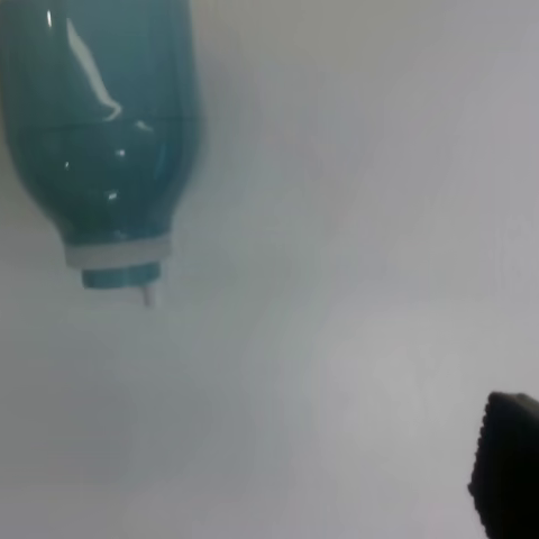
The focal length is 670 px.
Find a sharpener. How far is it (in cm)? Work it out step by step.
Position in the image: (103, 125)
Edge pixels: (12, 157), (198, 139)
Apparent size = sqrt((198 - 12)^2 + (157 - 139)^2) = 187 px
Real size: about 5.6 cm
Depth = focal length * real size / apparent size = 670 * 5.6 / 187 = 20.1 cm
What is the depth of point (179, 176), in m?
0.206
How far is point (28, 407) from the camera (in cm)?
28.1
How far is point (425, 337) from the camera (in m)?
0.281
